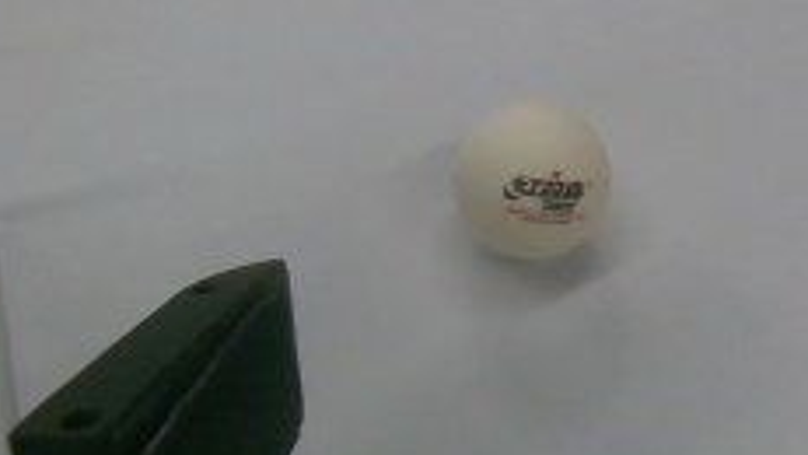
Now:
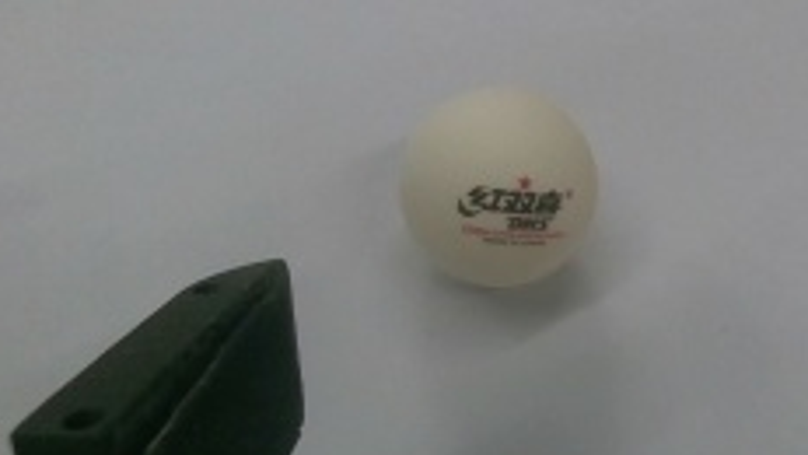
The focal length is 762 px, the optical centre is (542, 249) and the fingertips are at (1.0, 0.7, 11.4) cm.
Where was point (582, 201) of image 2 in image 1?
[599, 191]
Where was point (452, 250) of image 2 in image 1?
[496, 228]
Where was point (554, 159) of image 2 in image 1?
[577, 157]
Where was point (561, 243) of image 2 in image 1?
[582, 223]
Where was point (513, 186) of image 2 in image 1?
[547, 176]
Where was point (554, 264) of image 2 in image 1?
[576, 240]
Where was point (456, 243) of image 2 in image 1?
[500, 222]
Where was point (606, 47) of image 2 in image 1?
[615, 67]
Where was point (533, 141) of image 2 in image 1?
[560, 143]
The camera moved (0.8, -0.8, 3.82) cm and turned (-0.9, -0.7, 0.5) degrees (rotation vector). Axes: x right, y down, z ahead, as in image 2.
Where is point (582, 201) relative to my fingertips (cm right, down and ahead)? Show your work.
In image 1: (599, 191)
Lens distortion: small
Corrected for the turn = (599, 191) rotated by (0.9, 0.7, -0.5) degrees = (608, 178)
Shift in x = 608 − 582 = 26 px
Pixels from centre = 608 − 542 = 66 px
Depth = (focal length × move right − pixels from centre × move ahead) / shift = (762 × 0.8 − 66 × 3.82) / 26 = (609.6 − 252.12) / 26 = 357.48 / 26 = 13.7 cm
Right of the camera = (x − centre x) × depth / focal length = (582 − 542) × 13.7 / 762 = 0.7 cm
Down from the camera = (y − centre y) × depth / focal length = (201 − 249) × 13.7 / 762 = -0.9 cm
From the fingertips = (right, down, depth) − fingertips = (0.7, -0.9, 13.7) − (1.0, 0.7, 11.4) = (-0.3, -1.6, 2.3) cm
Between the fingers? no
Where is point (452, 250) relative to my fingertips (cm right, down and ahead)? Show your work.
In image 1: (496, 228)
Lens distortion: small
Corrected for the turn = (496, 228) rotated by (0.9, 0.7, -0.5) degrees = (505, 216)
Shift in x = 505 − 452 = 53 px
Pixels from centre = 505 − 542 = -37 px
Depth = (focal length × move right − pixels from centre × move ahead) / shift = (762 × 0.8 − (-37) × 3.82) / 53 = (609.6 − (-141.34)) / 53 = 750.94 / 53 = 14.2 cm
Right of the camera = (x − centre x) × depth / focal length = (452 − 542) × 14.2 / 762 = -1.7 cm
Down from the camera = (y − centre y) × depth / focal length = (250 − 249) × 14.2 / 762 = 0.0 cm
From the fingertips = (right, down, depth) − fingertips = (-1.7, 0.0, 14.2) − (1.0, 0.7, 11.4) = (-2.7, -0.7, 2.8) cm
Between the fingers? no
